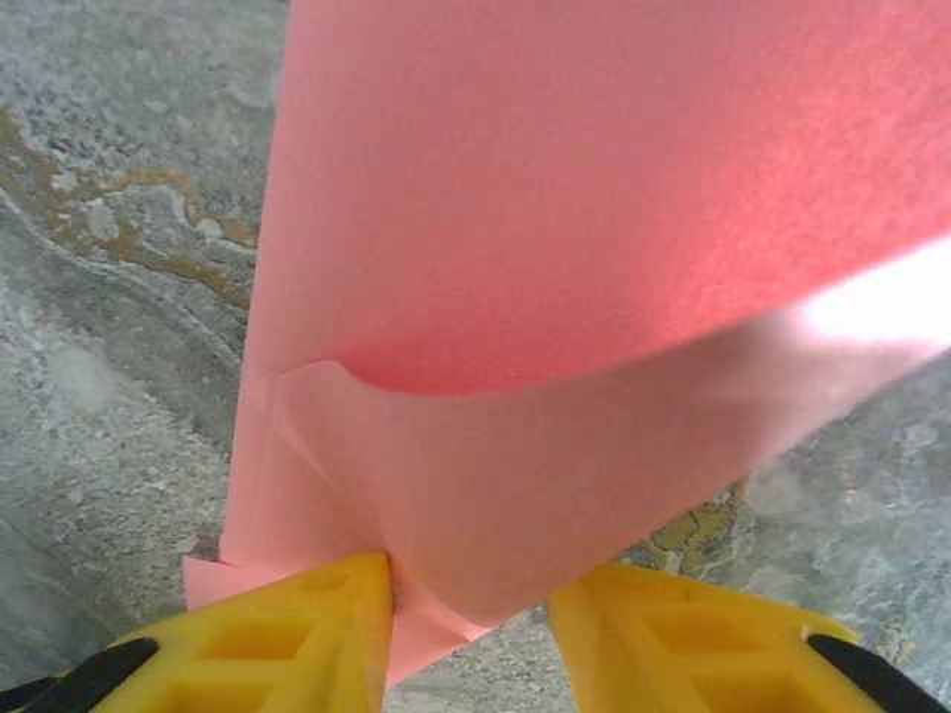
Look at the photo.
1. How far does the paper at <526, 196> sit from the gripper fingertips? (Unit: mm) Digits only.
61
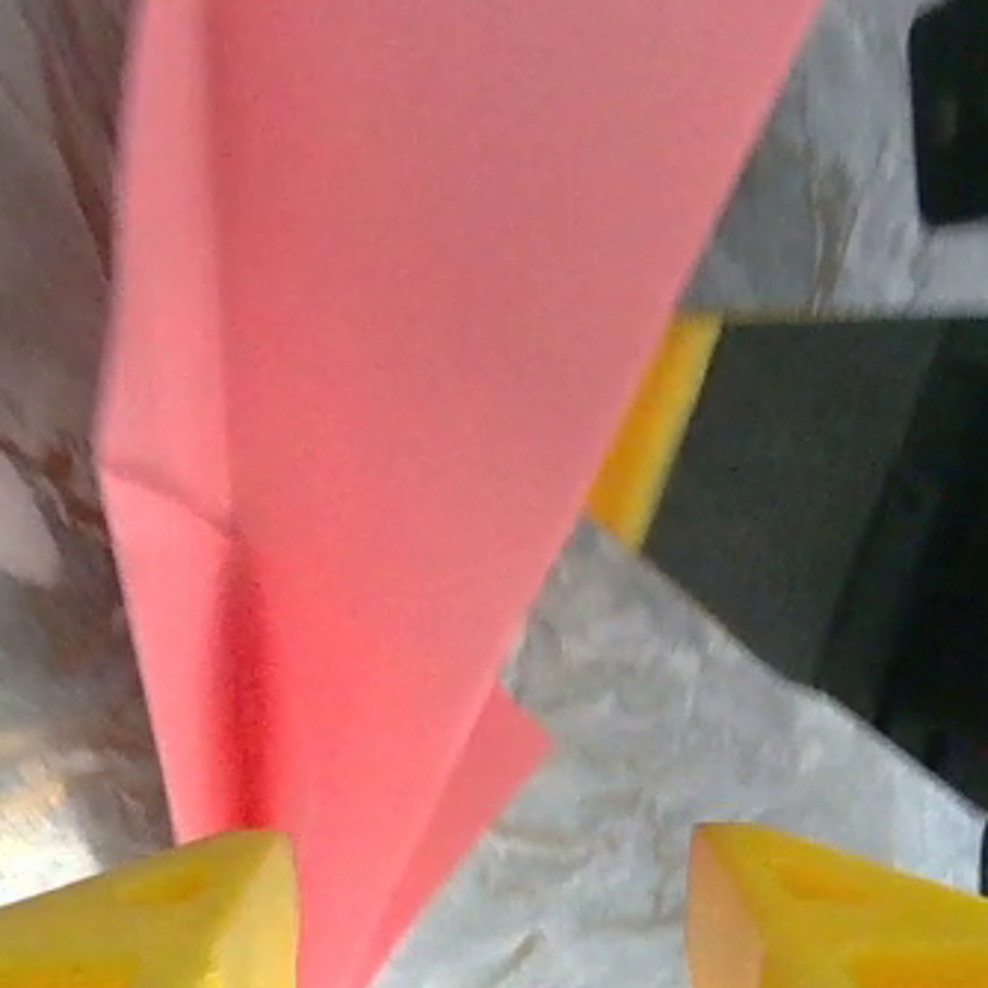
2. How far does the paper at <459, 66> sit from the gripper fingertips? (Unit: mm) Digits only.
84
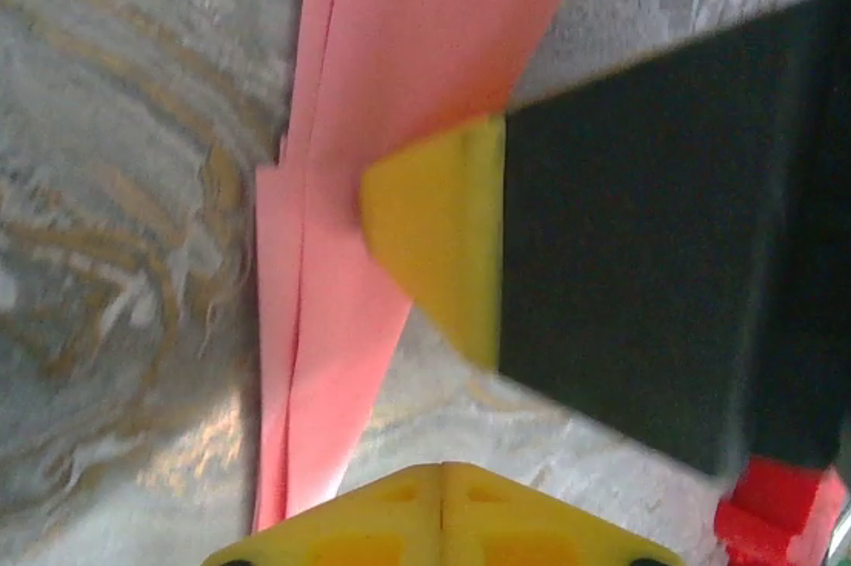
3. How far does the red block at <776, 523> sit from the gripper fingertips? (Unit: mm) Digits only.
245
